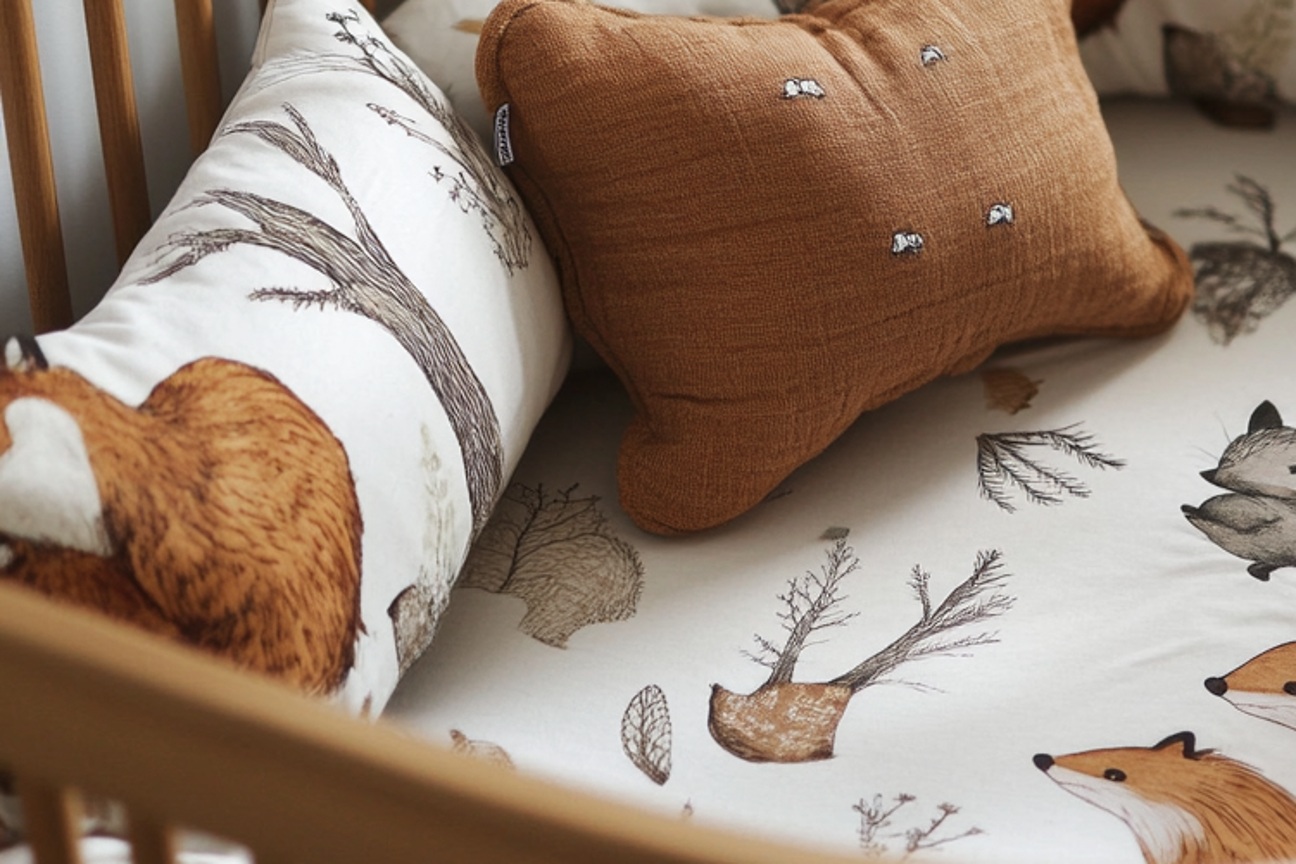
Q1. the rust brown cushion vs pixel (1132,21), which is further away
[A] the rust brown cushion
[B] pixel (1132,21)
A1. [B] pixel (1132,21)

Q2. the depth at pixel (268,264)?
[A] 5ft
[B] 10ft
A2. [A] 5ft

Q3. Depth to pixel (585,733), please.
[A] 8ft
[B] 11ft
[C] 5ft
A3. [C] 5ft

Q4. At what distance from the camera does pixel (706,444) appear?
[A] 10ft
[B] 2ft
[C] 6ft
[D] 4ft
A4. [C] 6ft

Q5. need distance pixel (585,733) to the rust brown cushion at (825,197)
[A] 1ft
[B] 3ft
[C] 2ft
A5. [A] 1ft

